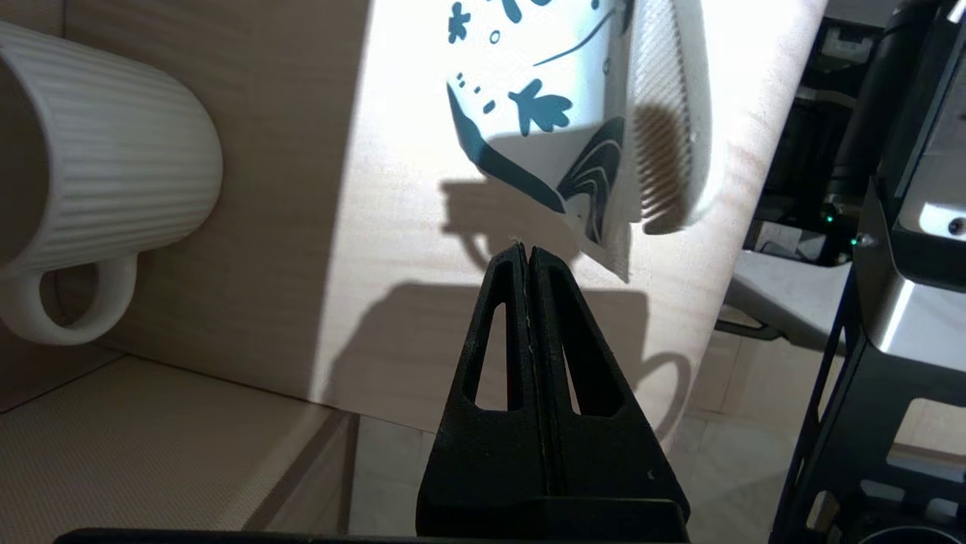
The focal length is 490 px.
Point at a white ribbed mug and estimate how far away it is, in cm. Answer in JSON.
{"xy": [109, 137], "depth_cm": 17.9}
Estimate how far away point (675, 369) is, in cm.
25.4
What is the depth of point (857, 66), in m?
0.708
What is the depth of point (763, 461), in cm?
108.3
